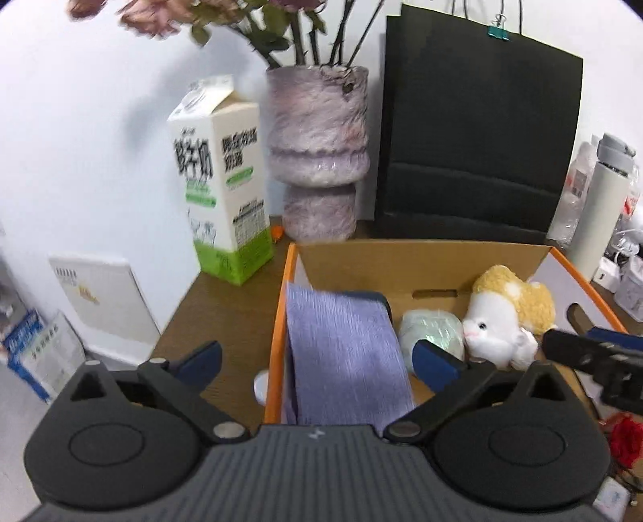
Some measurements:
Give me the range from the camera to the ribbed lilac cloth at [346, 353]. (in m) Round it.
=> 0.22
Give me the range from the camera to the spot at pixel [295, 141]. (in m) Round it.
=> 0.32
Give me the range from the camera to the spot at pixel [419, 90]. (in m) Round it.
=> 0.28
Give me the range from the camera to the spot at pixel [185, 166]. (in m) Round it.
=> 0.28
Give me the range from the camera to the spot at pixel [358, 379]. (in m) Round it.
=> 0.20
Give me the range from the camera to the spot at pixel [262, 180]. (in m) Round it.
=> 0.33
